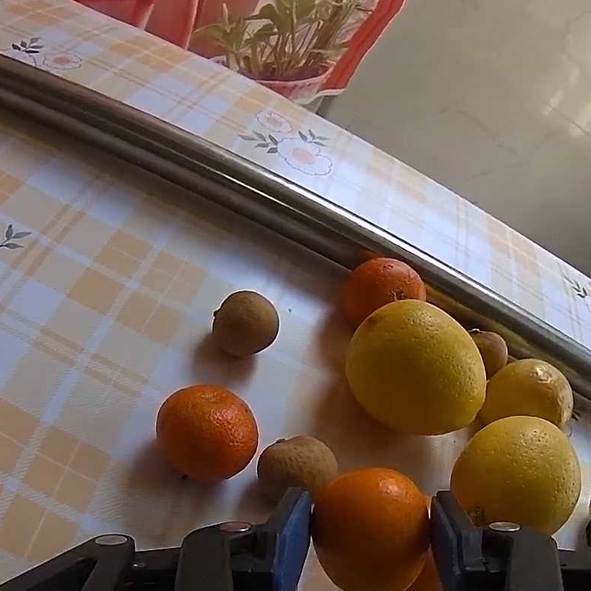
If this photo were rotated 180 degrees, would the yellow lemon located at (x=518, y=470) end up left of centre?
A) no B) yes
B

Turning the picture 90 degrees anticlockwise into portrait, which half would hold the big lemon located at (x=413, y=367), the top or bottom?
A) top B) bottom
A

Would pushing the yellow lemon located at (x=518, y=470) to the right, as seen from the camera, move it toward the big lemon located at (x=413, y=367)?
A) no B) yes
A

